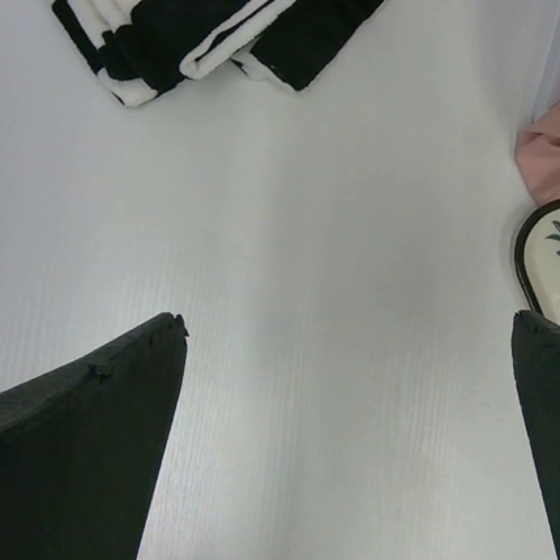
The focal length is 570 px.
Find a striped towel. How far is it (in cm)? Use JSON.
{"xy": [209, 3], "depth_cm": 35.6}
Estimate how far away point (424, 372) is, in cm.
41.2
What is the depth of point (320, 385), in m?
0.400
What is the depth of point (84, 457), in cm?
9.2
